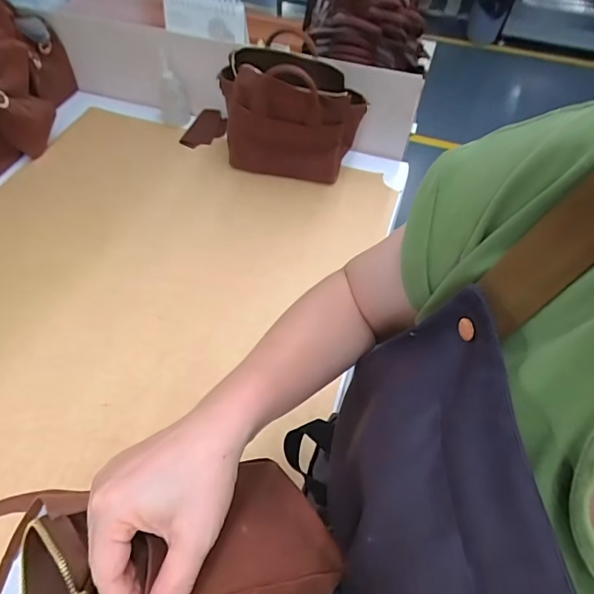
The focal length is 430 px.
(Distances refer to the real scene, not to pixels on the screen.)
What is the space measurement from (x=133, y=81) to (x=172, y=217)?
1.443ft

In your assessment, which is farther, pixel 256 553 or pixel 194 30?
pixel 194 30

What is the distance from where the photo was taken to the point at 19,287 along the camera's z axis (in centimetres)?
72.8

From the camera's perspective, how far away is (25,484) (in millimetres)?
563

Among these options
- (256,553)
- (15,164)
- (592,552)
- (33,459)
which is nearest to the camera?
(592,552)

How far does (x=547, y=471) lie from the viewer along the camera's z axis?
18.7 cm

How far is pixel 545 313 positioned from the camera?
0.652 ft

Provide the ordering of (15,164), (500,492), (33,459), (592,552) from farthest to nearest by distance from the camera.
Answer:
(15,164) > (33,459) > (500,492) > (592,552)

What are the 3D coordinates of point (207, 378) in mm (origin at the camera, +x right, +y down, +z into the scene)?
(-136, 124, 654)

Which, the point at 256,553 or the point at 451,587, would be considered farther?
the point at 256,553

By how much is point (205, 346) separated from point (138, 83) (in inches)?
29.60

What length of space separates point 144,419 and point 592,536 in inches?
22.43

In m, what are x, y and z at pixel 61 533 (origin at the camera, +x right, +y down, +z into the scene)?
(-0.151, 0.152, 0.277)

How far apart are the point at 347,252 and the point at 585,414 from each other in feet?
2.510

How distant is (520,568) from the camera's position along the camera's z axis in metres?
0.170

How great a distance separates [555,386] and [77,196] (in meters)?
0.913

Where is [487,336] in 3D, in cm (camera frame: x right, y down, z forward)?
(9.1, 1.9, 20.7)

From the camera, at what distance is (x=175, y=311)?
70.0cm

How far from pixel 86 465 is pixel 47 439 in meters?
0.068

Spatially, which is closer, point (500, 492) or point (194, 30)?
point (500, 492)

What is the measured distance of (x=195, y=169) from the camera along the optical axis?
91.4 cm

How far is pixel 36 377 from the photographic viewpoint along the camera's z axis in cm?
62.3

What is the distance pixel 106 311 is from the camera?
69.3cm
